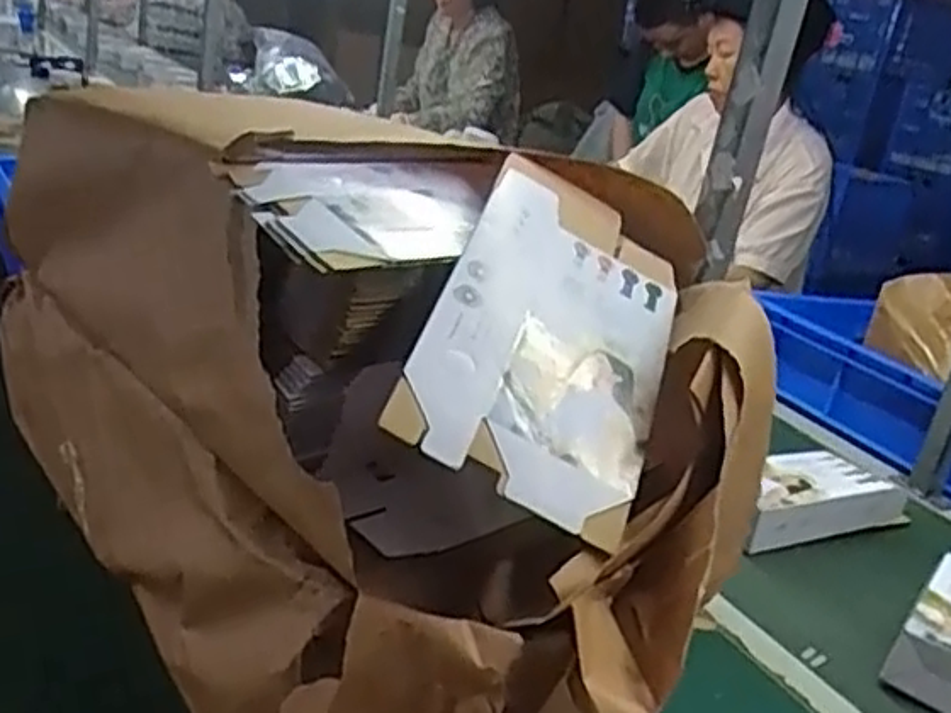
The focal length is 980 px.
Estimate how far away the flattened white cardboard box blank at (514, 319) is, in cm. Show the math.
Endpoints: (584, 191), (448, 468)
Physical size ≈ 18.8 cm
Size in the image = √((584 − 448)² + (468 − 191)²) = 309 px
Distance from the camera = focal length × physical size ÷ size in the image = 980 × 18.8 ÷ 309 = 59.6 cm
